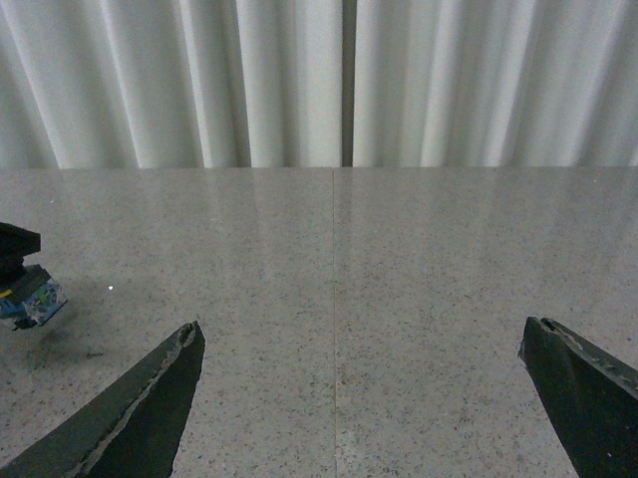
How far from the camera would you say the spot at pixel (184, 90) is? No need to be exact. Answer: Around 0.64 meters
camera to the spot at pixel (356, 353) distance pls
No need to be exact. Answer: Around 0.29 meters
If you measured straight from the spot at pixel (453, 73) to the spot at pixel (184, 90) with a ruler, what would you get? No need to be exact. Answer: Around 0.42 meters
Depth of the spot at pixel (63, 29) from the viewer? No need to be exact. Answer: Around 0.58 meters
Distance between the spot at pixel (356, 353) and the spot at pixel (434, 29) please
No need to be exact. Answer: Around 0.52 meters
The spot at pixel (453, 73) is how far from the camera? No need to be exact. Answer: Around 0.60 meters
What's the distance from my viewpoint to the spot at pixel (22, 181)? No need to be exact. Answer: Around 0.62 meters
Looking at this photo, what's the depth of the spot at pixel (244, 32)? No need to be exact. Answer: Around 0.58 meters
